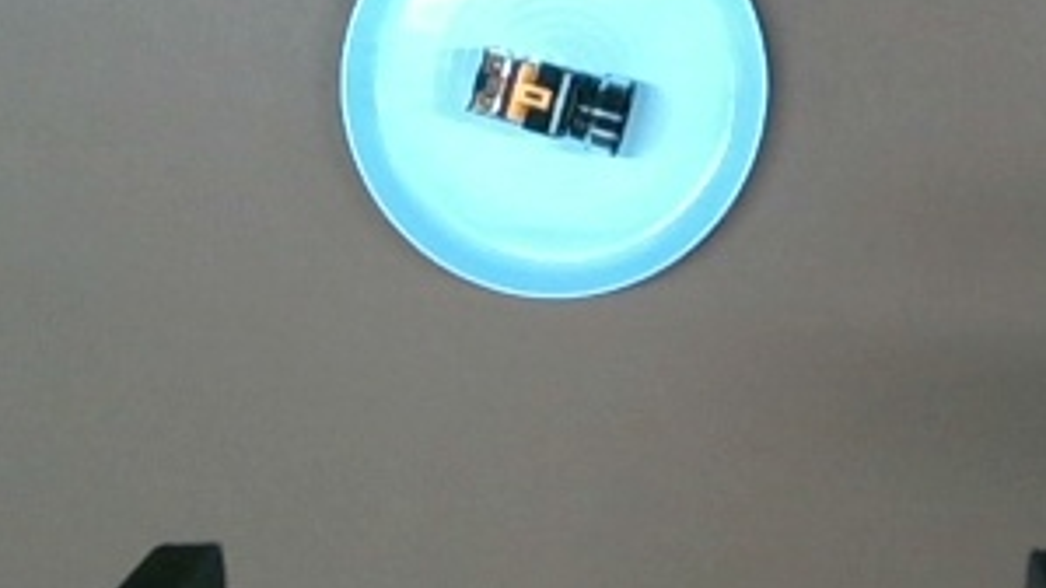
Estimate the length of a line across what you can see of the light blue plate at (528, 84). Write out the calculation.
Actual span ≈ 18.6 cm
Edge pixels: (344, 84), (767, 84)
Span in the image = 767 - 344 = 423 px
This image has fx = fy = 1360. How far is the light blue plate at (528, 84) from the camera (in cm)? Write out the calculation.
Distance from the camera = focal length * actual span / span in the image = 1360 * 18.6 / 423 = 59.8 cm
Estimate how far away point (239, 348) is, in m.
0.618
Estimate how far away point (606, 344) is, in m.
0.614
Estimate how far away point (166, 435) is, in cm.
62.0
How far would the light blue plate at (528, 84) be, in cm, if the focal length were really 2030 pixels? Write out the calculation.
Distance from the camera = focal length * actual span / span in the image = 2030 * 18.6 / 423 = 89.3 cm
